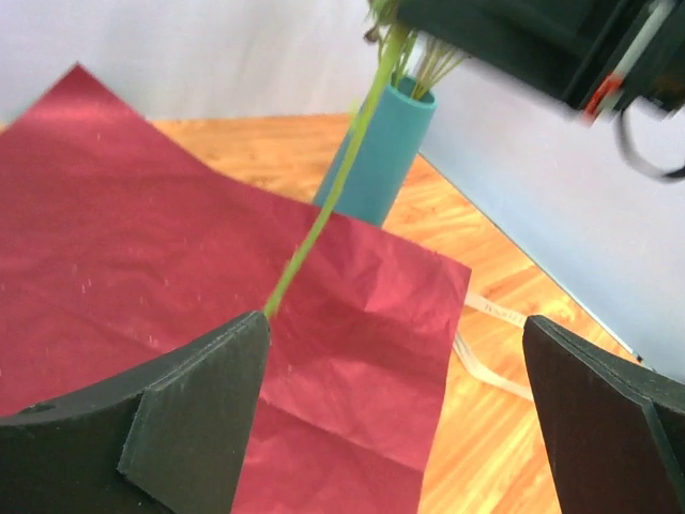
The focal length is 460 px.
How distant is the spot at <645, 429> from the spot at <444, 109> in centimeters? 91.7 cm.
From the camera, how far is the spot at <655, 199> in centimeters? 66.5 cm.
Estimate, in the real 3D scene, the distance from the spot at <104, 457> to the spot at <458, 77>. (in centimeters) 92.2 cm.
